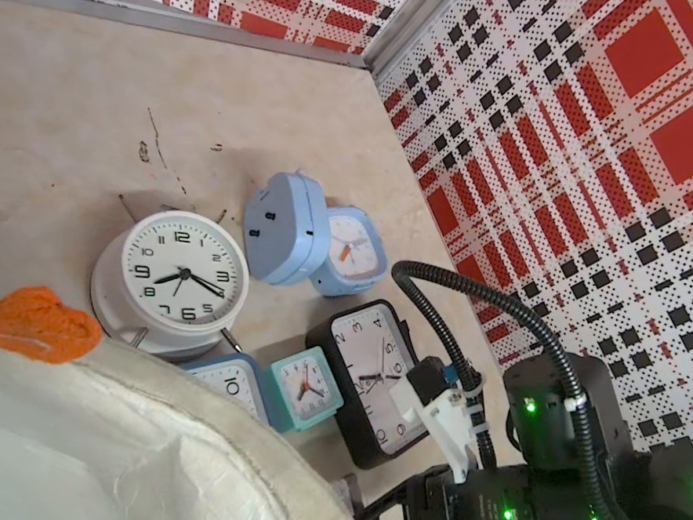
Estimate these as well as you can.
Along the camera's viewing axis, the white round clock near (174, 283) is 461mm out.
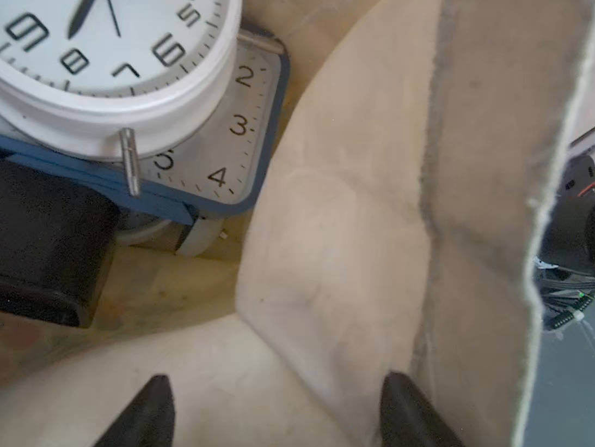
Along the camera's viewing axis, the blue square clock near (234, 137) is 193mm out.
